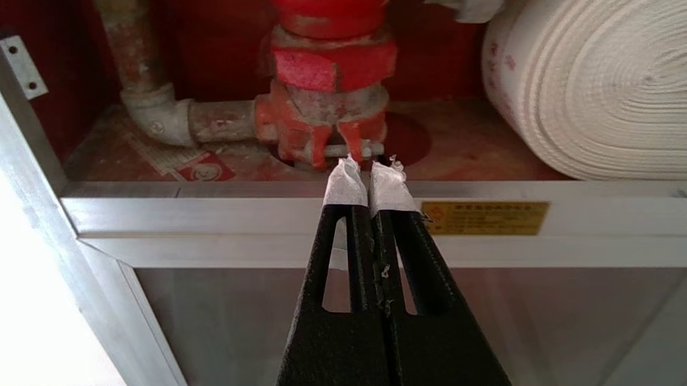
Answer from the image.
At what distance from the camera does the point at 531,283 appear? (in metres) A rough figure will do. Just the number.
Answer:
0.37
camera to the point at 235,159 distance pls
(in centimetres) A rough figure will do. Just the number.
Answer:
37
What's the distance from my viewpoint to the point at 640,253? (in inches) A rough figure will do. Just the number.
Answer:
13
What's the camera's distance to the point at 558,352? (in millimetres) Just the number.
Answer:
443
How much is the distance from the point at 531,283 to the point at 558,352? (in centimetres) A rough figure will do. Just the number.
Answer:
13
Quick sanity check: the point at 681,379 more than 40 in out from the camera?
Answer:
No.
